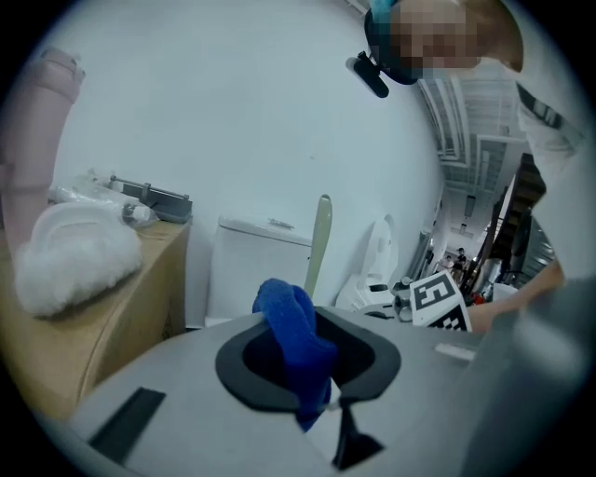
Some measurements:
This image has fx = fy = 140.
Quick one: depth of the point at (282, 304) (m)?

0.080 metres

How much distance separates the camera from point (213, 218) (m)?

0.499 metres

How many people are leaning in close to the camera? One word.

One

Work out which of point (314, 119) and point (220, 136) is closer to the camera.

point (220, 136)

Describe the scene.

A fisheye view shows a bathroom-like setup with a white toilet against a white wall and a soft blue item held at the front. On the left, a fluffy white object and other items rest on a tan surface. A person wearing dark headgear leans in from the upper right, with a cluttered indoor space behind.

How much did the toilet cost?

The photo can't show what the toilet cost.

